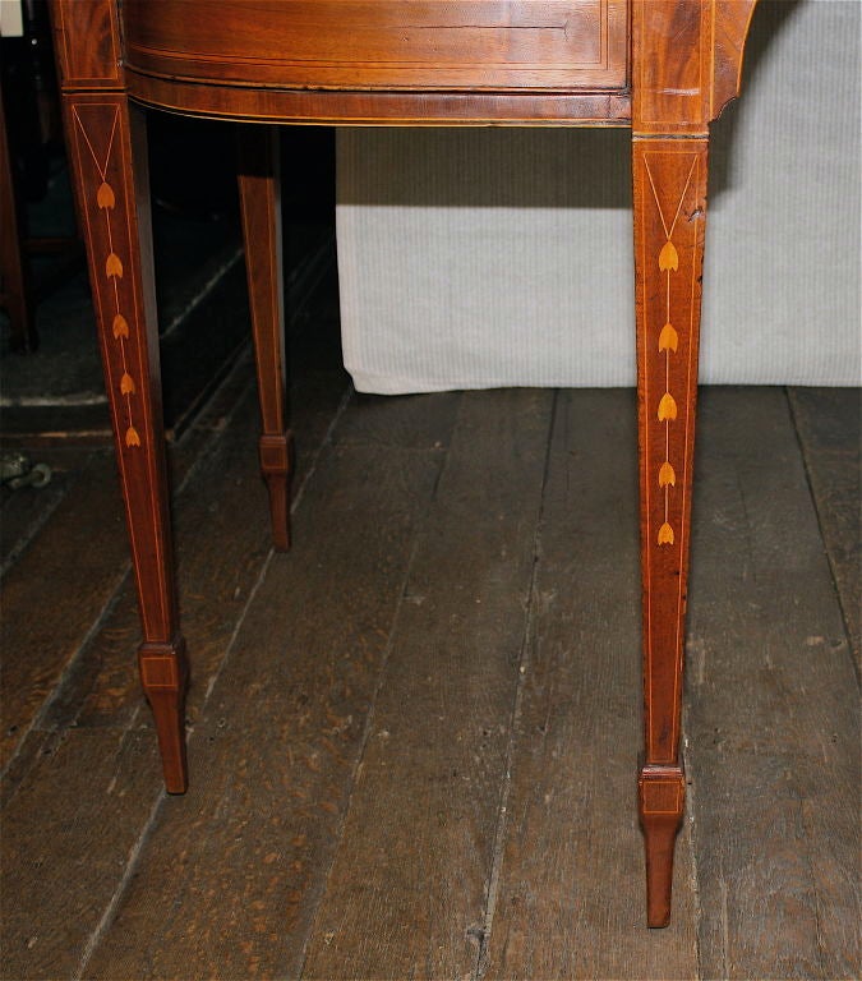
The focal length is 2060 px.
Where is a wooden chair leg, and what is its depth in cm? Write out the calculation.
Pixel: (664, 464)
Edge pixels: (658, 924), (671, 144)
Apparent size = sqrt((671 - 658)^2 + (924 - 144)^2) = 780 px
Actual size: about 56.0 cm
Depth = focal length * actual size / apparent size = 2060 * 56.0 / 780 = 147.9 cm
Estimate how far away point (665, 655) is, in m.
1.54
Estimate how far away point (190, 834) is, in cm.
170.1
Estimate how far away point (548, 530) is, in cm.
216.1
